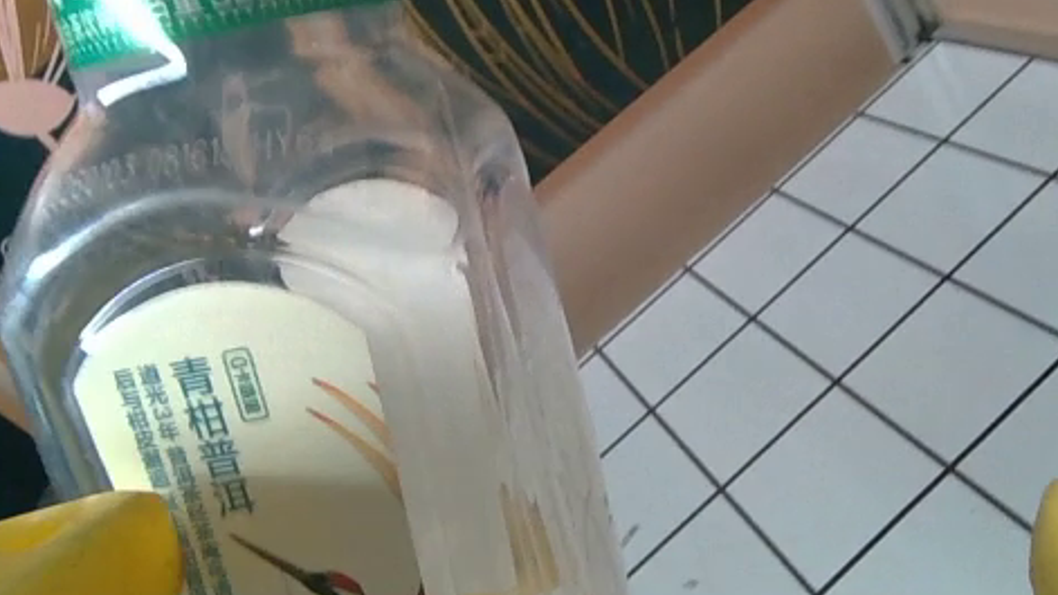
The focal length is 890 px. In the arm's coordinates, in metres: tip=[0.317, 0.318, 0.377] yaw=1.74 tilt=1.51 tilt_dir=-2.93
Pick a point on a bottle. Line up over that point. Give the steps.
Bottle: at (268, 333)
Going straight down, the gripper lands: below the image
Offset right in the image ≈ -0.018 m
Offset up in the image ≈ 0.008 m
Image right, in the arm's axes = (cos(yaw), sin(yaw)) = (cos(1.74), sin(1.74)) = (-0.168, 0.986)
Image up, in the arm's axes = (-sin(yaw), cos(yaw)) = (-0.986, -0.168)
Move = offset right × image right + offset up × image up = -0.018 × (-0.168, 0.986) + 0.008 × (-0.986, -0.168) = (-0.005, -0.019) m
New position = tip + move = (0.317, 0.318) + (-0.005, -0.019) = (0.312, 0.299) m
Length of the move = √((-0.005)² + (-0.019)²) = 0.01965 m
Lined up before moving (within 0.02 m)? 0.01965 < 0.02, so yes
